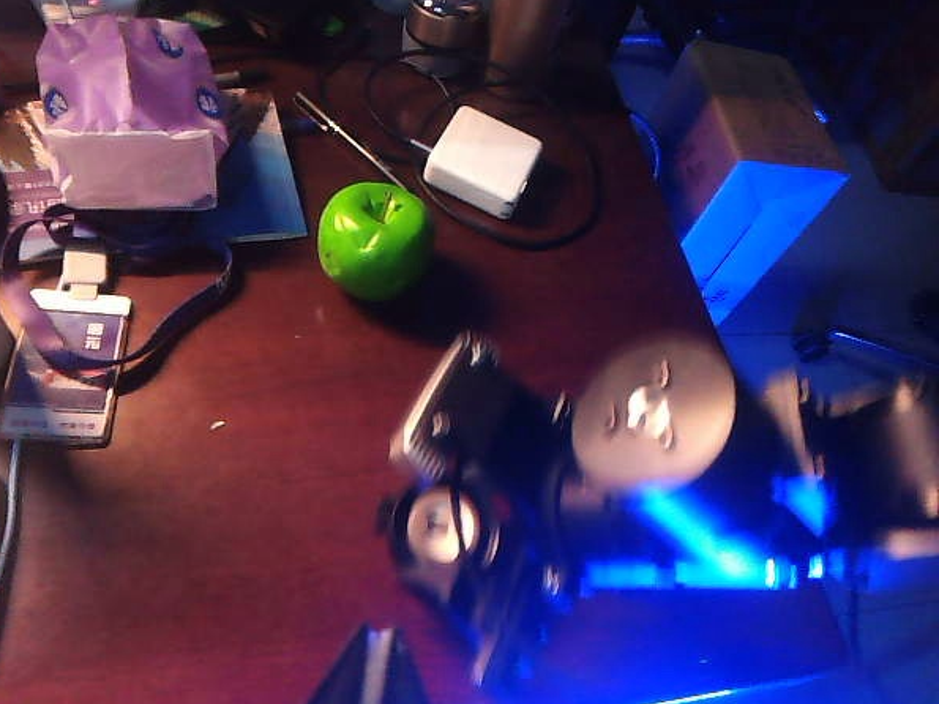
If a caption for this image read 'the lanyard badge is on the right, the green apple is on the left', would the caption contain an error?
Yes.
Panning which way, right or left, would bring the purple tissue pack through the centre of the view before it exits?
Left.
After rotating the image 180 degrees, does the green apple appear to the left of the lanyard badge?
Yes.
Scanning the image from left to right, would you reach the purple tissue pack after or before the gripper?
Before.
